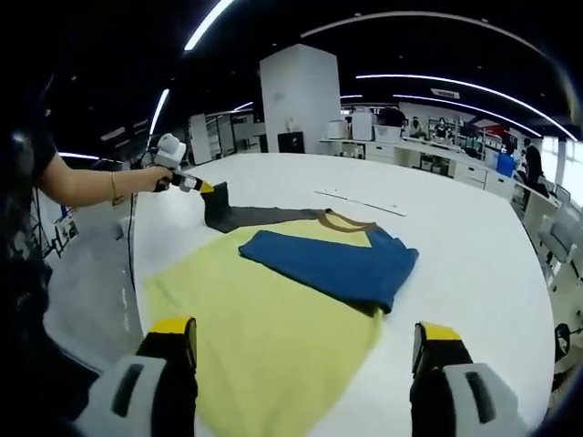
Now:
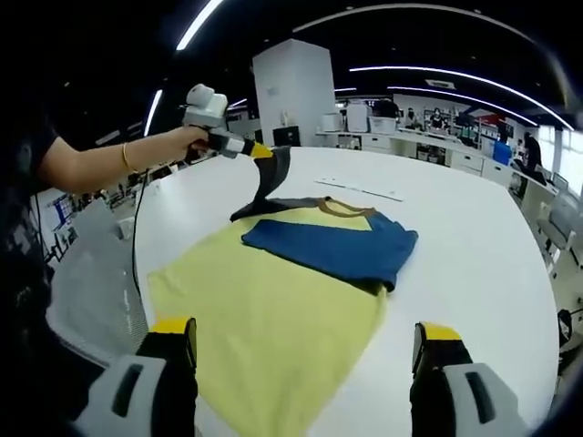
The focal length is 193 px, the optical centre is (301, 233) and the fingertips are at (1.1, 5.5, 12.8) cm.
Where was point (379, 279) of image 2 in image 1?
[375, 301]
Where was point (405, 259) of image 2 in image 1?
[404, 279]
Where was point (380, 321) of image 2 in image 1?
[375, 343]
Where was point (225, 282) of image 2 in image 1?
[220, 295]
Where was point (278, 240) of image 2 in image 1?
[275, 254]
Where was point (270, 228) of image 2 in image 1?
[268, 241]
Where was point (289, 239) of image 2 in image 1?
[287, 253]
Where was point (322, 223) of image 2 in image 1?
[321, 237]
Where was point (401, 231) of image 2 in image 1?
[401, 249]
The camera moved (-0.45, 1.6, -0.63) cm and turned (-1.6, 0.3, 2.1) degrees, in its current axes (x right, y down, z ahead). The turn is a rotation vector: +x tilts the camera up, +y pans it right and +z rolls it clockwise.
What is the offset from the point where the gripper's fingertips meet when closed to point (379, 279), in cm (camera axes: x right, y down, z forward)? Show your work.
Same point in image 1: (375, 301)
Lens distortion: too large to triangulate
Depth by eye ≈ 22.8 cm
Right of the camera ≈ 10.0 cm
Down from the camera ≈ 6.0 cm
From the fingertips = (right, down, depth) - fingertips = (10.0, 6.0, 22.8) - (1.1, 5.5, 12.8) = (8.9, 0.5, 10.0) cm
If I closed now, would that point be between the fingertips? no
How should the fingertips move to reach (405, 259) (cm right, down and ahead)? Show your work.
Same point in image 1: (404, 279)
Lens distortion: too large to triangulate
Depth by eye ≈ 25.3 cm
Right of the camera ≈ 15.4 cm
Down from the camera ≈ 3.8 cm
From the fingertips = (right, down, depth) - fingertips = (15.4, 3.8, 25.3) - (1.1, 5.5, 12.8) = (14.3, -1.7, 12.5) cm
If I closed now, would that point be between the fingertips? no
